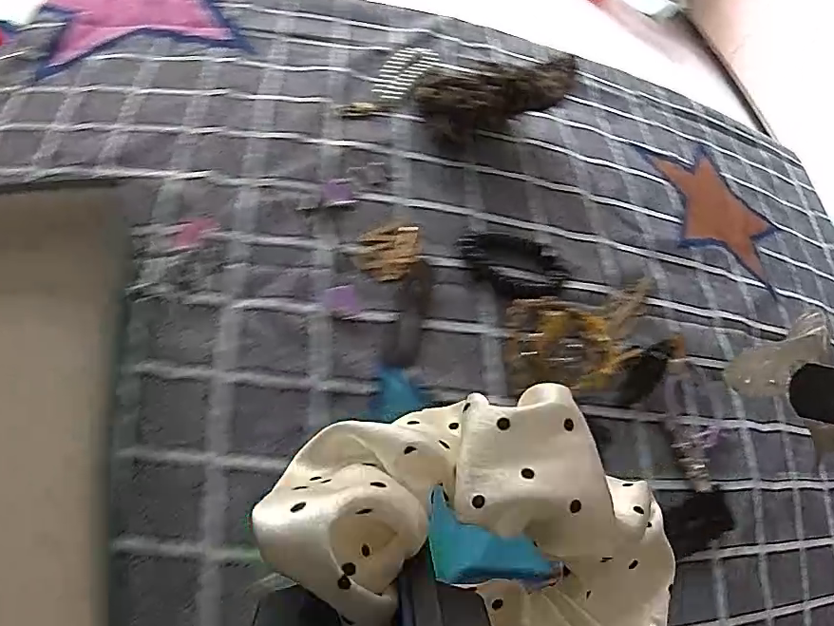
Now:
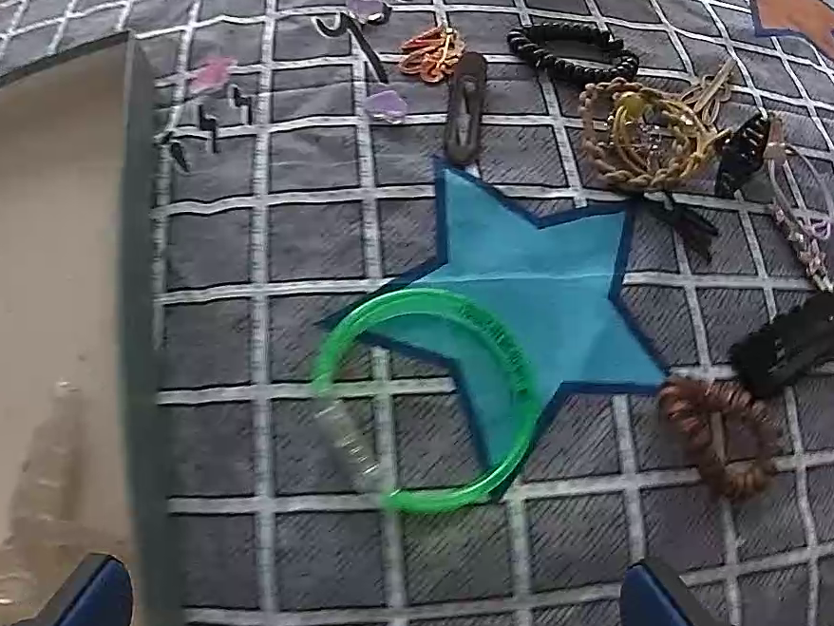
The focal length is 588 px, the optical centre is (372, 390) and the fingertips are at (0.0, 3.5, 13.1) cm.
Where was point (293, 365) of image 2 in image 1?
[237, 534]
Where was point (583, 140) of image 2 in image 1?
[508, 351]
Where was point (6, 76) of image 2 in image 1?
out of view
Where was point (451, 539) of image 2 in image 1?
out of view
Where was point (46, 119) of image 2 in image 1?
[25, 240]
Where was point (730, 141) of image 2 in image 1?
[637, 358]
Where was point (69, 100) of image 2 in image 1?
[49, 228]
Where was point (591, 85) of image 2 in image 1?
[522, 300]
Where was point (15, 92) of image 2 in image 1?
out of view
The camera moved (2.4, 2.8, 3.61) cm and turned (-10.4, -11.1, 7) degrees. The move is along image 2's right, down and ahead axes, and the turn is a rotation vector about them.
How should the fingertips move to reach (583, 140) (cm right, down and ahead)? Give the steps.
Match in image 1: (508, 351)
Lens distortion: too large to triangulate
Estimated depth ≈ 22.3 cm
Right of the camera ≈ 9.0 cm
Down from the camera ≈ -10.7 cm
Offset = (right, down, depth) - fingertips = (9.0, -10.7, 22.3) - (0.0, 3.5, 13.1) = (9.0, -14.2, 9.2) cm
Is that point where the fingertips would close? no
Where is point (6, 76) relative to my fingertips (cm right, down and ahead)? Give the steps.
Match in image 1: out of view, so can't triangulate
Estimated depth ≈ 21.2 cm
Right of the camera ≈ -17.7 cm
Down from the camera ≈ -15.2 cm
Offset = (right, down, depth) - fingertips = (-17.7, -15.2, 21.2) - (0.0, 3.5, 13.1) = (-17.7, -18.7, 8.1) cm
Is that point where the fingertips would close? no
